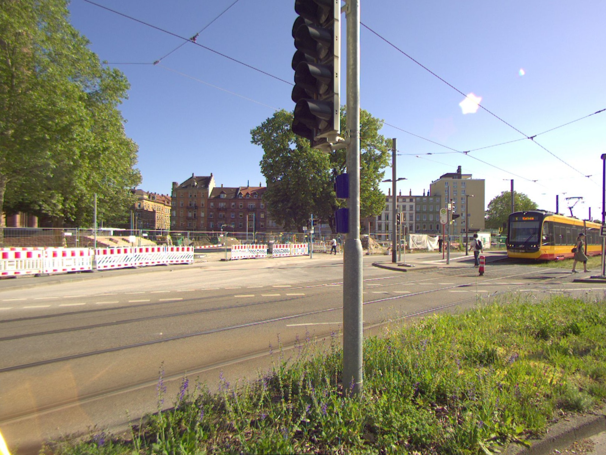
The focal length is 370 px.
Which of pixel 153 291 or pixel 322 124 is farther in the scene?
pixel 153 291

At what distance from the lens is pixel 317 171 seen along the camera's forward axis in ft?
164

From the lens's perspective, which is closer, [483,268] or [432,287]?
[432,287]

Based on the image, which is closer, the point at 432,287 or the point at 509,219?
the point at 432,287

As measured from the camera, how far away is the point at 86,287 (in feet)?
36.1

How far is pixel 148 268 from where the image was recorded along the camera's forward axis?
17772 millimetres

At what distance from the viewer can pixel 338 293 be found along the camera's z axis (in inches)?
374

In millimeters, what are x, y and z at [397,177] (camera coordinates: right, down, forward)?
(5648, -2880, 22389)

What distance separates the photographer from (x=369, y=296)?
9.39 meters

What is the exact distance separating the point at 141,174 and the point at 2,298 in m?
38.1

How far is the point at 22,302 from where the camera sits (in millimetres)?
8436

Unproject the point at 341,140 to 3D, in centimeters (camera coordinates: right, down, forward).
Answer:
(31, -67, 298)

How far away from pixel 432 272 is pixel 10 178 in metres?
33.6

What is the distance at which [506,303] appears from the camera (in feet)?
20.2

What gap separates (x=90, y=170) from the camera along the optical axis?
29.1m

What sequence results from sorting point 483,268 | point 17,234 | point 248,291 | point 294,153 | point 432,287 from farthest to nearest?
point 17,234 → point 294,153 → point 483,268 → point 432,287 → point 248,291

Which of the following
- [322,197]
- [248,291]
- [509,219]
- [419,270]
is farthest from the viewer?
[322,197]

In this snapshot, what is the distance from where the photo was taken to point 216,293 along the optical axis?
9432mm

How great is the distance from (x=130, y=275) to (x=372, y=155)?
156 feet

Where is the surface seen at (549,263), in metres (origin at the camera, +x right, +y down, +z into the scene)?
(14.37, 2.01, 21.89)

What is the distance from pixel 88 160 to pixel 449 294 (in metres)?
26.8

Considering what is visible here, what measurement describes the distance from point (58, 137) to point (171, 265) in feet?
40.8

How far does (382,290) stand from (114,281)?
8.85 meters
